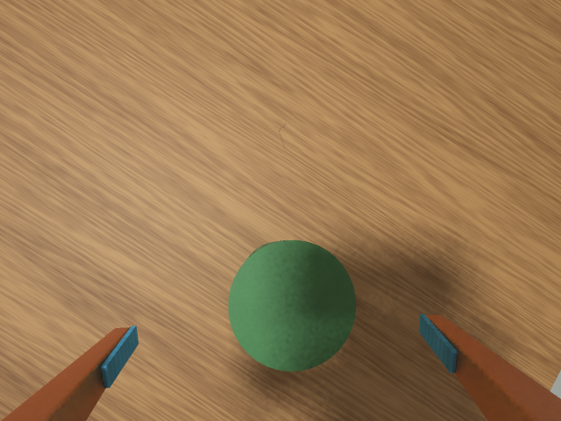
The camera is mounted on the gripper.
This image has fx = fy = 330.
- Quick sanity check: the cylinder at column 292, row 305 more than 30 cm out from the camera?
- No
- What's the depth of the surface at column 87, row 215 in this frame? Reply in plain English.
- The distance between the lens and the surface at column 87, row 215 is 17.2 cm.
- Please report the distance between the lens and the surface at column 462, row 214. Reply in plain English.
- Seen from the camera, the surface at column 462, row 214 lies at a depth of 18.6 cm.
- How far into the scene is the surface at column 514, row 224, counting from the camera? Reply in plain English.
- In camera coordinates, the surface at column 514, row 224 has a depth of 18.7 cm.
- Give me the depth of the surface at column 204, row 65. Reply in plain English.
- The depth of the surface at column 204, row 65 is 18.4 cm.
